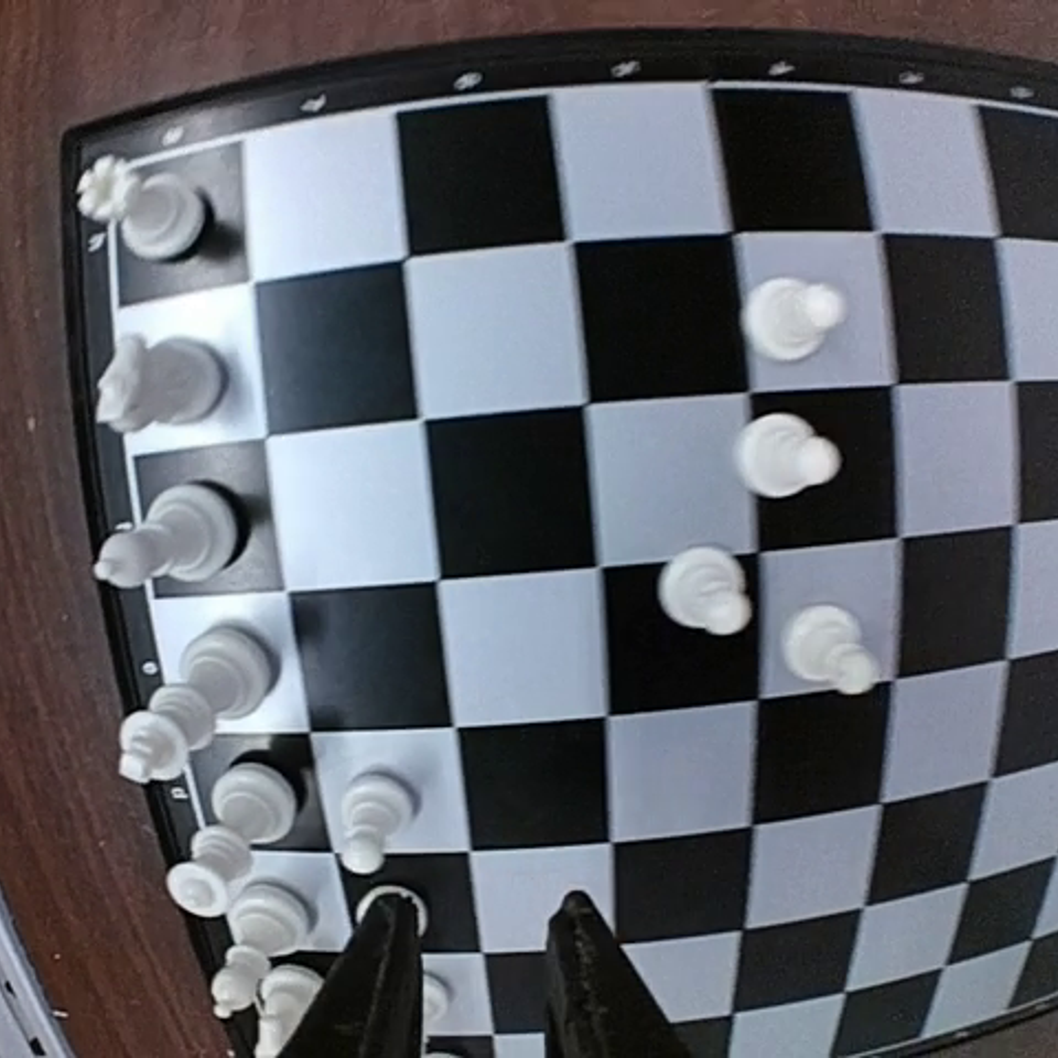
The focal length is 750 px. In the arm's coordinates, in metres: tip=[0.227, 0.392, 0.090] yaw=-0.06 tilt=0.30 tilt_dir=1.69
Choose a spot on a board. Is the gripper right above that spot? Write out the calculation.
Board: pixel (503, 474)
Going straight down, the gripper lands at: (496, 750)
Offset right in the picture ≈ 0.003 m
Offset up in the picture ≈ 0.057 m
Picture right, in the arm's axes = (cos(yaw), sin(yaw)) = (cos(-0.06), sin(-0.06)) = (0.998, -0.060)
Picture up, in the arm's axes = (-sin(yaw), cos(yaw)) = (0.060, 0.998)
Move = offset right * picture right + offset up * picture up = 0.003 * (0.998, -0.060) + 0.057 * (0.060, 0.998) = (0.006, 0.057) m
Target = tip + move = (0.227, 0.392) + (0.006, 0.057) = (0.233, 0.449) m
Length of the move = sqrt(0.006^2 + 0.057^2) = 0.057 m
Lined up (within 0.02 m)? 0.057 >= 0.02, so no
